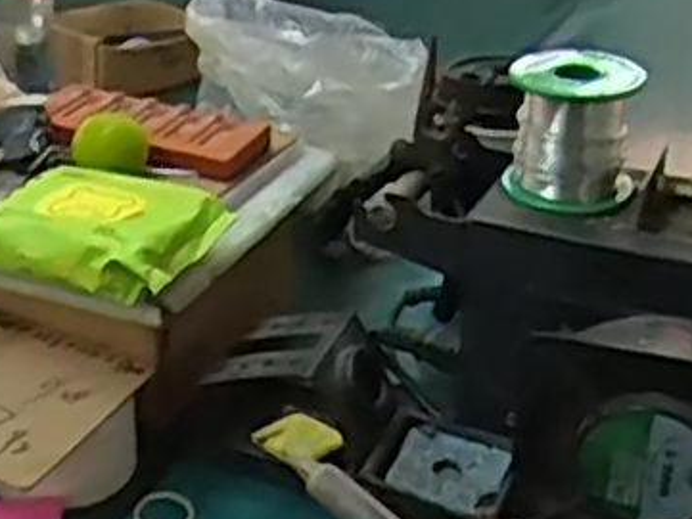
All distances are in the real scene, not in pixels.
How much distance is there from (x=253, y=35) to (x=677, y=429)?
1.433 ft

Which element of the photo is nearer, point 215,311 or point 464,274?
point 464,274

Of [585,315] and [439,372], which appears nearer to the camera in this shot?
[585,315]

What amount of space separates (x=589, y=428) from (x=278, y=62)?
0.36 m

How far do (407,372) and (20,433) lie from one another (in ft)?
0.80

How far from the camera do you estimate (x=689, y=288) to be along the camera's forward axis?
1.837ft

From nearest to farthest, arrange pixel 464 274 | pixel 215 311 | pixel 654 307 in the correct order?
1. pixel 654 307
2. pixel 464 274
3. pixel 215 311

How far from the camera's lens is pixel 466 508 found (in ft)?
1.96

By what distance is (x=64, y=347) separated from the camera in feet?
2.11

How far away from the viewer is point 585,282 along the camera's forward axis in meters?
0.58

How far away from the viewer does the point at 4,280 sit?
635mm

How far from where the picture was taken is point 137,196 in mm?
649

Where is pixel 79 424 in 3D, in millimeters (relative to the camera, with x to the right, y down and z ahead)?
(-134, 83, 582)

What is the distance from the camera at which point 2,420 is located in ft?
1.91

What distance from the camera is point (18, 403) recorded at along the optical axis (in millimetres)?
596

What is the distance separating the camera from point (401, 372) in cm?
72.0

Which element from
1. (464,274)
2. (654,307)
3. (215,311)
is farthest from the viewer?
(215,311)

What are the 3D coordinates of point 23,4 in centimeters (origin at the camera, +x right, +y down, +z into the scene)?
(-30.8, -24.4, 109.9)

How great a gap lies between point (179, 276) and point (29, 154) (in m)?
0.15

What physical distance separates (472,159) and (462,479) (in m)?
0.19

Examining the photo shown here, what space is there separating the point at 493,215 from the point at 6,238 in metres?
0.26

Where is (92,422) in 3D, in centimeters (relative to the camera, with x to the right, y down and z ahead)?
(-12.8, 8.3, 58.8)

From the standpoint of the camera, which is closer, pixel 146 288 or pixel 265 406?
pixel 146 288
